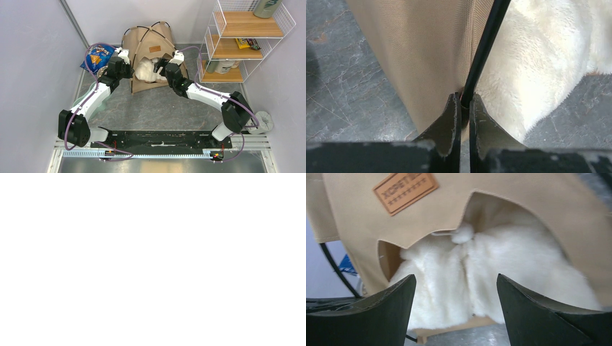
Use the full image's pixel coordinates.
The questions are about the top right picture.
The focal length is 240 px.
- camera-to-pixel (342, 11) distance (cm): 32
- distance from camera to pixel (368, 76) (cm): 32
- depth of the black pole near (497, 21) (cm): 11
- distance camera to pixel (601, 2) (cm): 21
